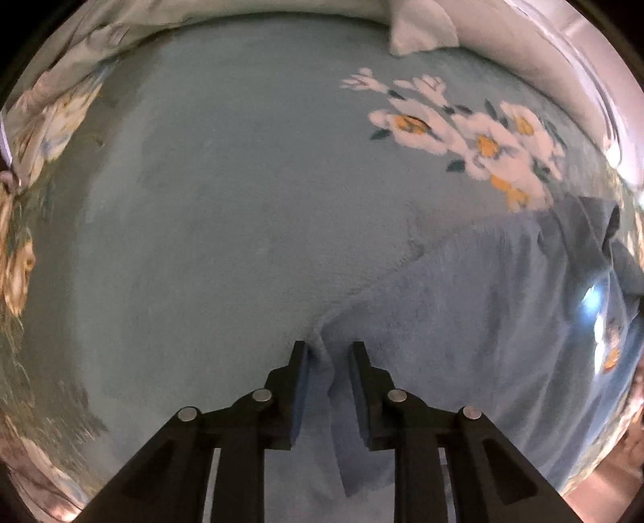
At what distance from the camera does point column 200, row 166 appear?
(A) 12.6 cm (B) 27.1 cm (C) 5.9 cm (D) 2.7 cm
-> (A) 12.6 cm
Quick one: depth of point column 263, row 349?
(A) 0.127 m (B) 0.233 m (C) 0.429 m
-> (A) 0.127 m
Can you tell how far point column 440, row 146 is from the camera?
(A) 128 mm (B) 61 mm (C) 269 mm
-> (A) 128 mm
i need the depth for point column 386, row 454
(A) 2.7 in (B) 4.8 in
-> (B) 4.8 in
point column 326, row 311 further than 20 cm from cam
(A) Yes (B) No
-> (B) No
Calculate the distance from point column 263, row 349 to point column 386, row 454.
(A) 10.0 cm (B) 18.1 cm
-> (A) 10.0 cm
